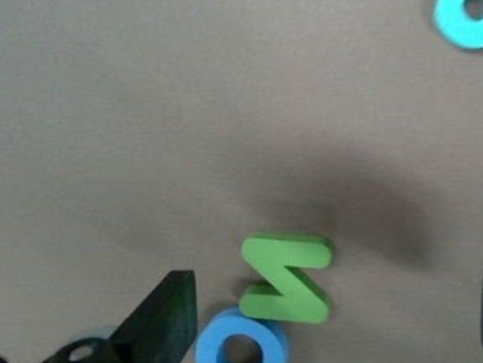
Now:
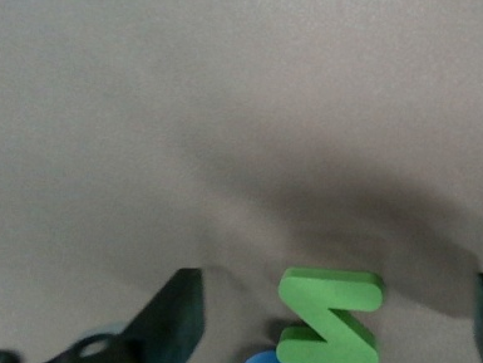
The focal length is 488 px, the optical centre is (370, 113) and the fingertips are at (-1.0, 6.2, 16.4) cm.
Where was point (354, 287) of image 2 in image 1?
[306, 247]
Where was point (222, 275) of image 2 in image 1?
[196, 240]
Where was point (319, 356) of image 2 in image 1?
[276, 308]
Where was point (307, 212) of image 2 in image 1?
[270, 185]
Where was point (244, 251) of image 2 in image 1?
[214, 218]
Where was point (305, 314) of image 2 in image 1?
[264, 271]
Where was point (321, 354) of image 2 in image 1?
[278, 307]
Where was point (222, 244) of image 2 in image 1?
[199, 214]
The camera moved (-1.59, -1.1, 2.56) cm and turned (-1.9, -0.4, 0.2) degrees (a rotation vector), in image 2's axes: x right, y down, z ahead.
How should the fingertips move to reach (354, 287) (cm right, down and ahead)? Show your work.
Same point in image 1: (306, 247)
Lens distortion: small
With the camera's turn undone = (306, 247) rotated by (1.9, 0.4, -0.2) degrees = (310, 230)
Parallax in y = 230 − 287 = -57 px
Pixels from centre = 230 − 113 = 117 px
Depth = (focal length × move down − pixels from centre × move ahead) / parallax = (488 × (-1.1) − 117 × 2.56) / (-57) = (-536.8 − 299.52) / (-57) = -836.32 / (-57) = 14.7 cm
Right of the camera = (x − centre x) × depth / focal length = (354 − 370) × 14.7 / 488 = -0.5 cm
Down from the camera = (y − centre y) × depth / focal length = (287 − 113) × 14.7 / 488 = 5.2 cm
From the fingertips = (right, down, depth) − fingertips = (-0.5, 5.2, 14.7) − (-1.0, 6.2, 16.4) = (0.5, -1.0, -1.7) cm
Is that point where the fingertips would close? maybe
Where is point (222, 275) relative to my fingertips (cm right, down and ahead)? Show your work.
Same point in image 1: (196, 240)
Lens distortion: small
With the camera's turn undone = (196, 240) rotated by (1.9, 0.4, -0.2) degrees = (202, 223)
Parallax in y = 223 − 275 = -52 px
Pixels from centre = 223 − 113 = 110 px
Depth = (focal length × move down − pixels from centre × move ahead) / parallax = (488 × (-1.1) − 110 × 2.56) / (-52) = (-536.8 − 281.6) / (-52) = -818.4 / (-52) = 15.7 cm
Right of the camera = (x − centre x) × depth / focal length = (222 − 370) × 15.7 / 488 = -4.8 cm
Down from the camera = (y − centre y) × depth / focal length = (275 − 113) × 15.7 / 488 = 5.2 cm
From the fingertips = (right, down, depth) − fingertips = (-4.8, 5.2, 15.7) − (-1.0, 6.2, 16.4) = (-3.8, -1.0, -0.7) cm
Is that point where the fingertips would close? maybe
